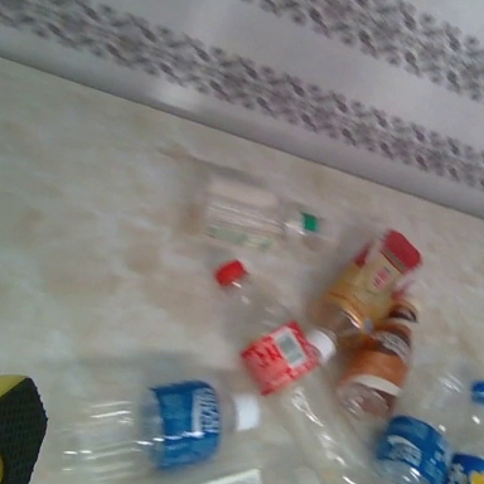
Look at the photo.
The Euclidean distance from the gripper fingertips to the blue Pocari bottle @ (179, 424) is 31.2 cm.
